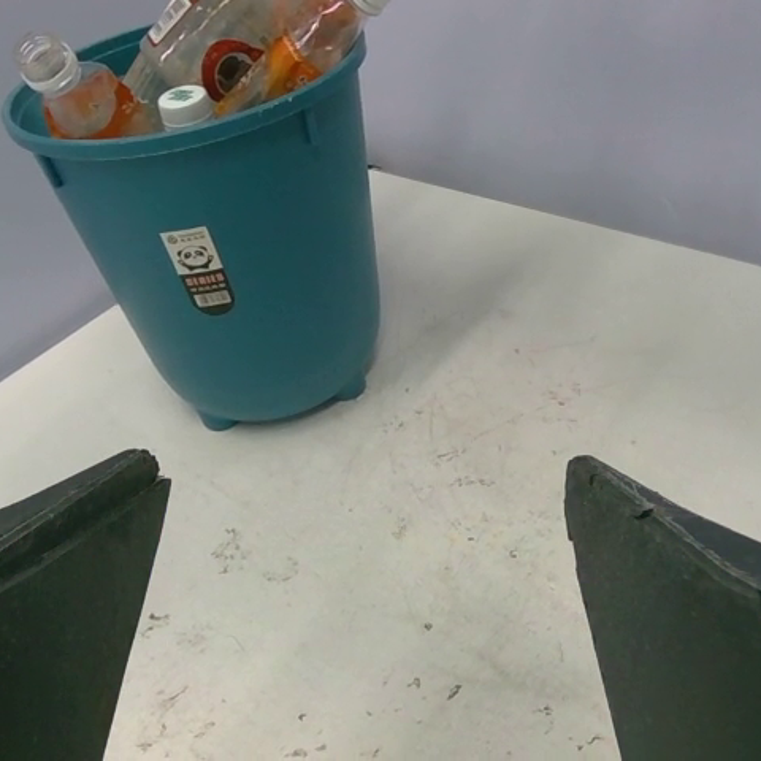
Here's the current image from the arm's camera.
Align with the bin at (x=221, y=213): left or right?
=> Left.
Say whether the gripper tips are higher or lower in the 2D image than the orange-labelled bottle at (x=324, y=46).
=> Lower.
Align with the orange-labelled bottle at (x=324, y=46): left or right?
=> Left.
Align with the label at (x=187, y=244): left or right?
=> Left.
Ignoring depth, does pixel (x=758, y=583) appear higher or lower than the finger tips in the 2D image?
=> Lower.
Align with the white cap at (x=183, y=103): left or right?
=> Left.
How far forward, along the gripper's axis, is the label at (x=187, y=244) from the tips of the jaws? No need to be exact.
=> 26 centimeters.
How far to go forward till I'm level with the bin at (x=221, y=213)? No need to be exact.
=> 26 centimeters.
